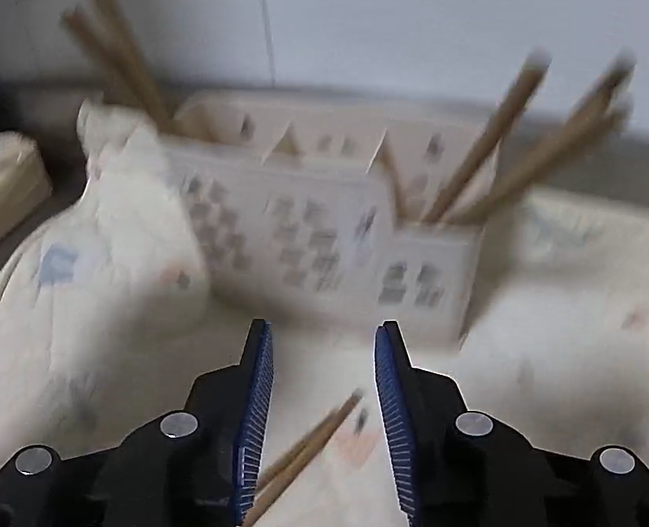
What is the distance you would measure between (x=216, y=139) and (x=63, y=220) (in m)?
0.217

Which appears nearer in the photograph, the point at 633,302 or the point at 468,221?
the point at 468,221

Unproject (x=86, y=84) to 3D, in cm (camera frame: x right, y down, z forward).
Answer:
(-25.3, -18.5, 44.2)

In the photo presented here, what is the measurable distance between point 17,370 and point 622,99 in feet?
1.623

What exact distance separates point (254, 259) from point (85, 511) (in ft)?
0.813

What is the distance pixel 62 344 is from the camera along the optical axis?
33.7cm

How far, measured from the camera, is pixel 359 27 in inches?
12.70

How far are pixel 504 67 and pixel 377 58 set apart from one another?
9.6 cm

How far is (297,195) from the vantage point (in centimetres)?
25.1

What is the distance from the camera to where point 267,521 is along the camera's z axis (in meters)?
0.241

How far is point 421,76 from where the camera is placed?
13.11 inches

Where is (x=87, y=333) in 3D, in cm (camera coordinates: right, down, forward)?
(-18.4, 5.9, 34.5)

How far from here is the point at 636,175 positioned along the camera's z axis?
0.289m

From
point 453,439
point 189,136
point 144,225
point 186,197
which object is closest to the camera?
point 453,439

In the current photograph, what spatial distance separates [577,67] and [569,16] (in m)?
0.038

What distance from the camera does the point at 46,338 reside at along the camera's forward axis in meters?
0.342

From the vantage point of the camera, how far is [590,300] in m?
0.325

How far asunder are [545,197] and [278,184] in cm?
20.0

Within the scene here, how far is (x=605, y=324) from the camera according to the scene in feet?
1.021

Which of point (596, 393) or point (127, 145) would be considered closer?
point (596, 393)

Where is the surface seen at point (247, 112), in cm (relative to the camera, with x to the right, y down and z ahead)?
(-5.0, -9.8, 30.2)

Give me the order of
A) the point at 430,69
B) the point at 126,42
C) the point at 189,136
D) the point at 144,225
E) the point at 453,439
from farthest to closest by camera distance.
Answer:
the point at 144,225, the point at 430,69, the point at 189,136, the point at 126,42, the point at 453,439
